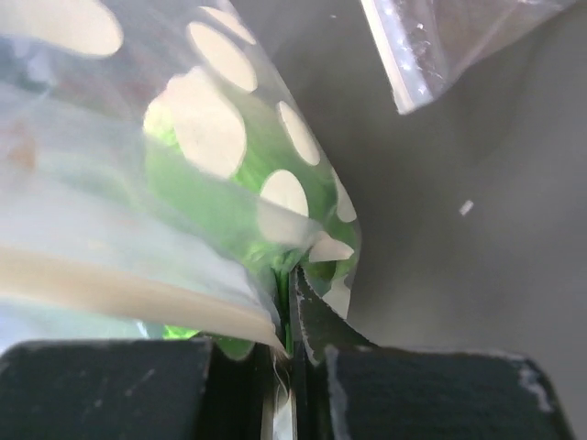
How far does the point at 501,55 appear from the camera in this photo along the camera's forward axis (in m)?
0.170

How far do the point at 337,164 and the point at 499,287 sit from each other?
112 mm

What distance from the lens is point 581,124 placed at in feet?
0.505

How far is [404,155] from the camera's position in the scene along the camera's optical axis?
19.9 centimetres

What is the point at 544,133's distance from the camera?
162 millimetres

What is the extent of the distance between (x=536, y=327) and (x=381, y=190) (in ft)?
0.331

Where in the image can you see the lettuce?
(206, 216)

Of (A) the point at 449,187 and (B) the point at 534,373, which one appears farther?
(A) the point at 449,187

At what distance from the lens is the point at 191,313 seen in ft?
0.262

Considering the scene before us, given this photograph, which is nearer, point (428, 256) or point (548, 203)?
point (548, 203)

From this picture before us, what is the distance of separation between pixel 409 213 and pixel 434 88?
7.2 centimetres

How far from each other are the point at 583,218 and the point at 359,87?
0.131 m

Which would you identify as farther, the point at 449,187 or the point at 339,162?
the point at 339,162

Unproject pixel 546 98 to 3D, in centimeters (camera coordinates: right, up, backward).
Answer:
(11.5, 5.6, -16.1)

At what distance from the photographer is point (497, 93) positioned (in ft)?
0.564

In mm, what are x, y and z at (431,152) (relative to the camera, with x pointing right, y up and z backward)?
(73, 38, -190)

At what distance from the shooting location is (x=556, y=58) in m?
0.159

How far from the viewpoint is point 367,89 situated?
8.28 inches
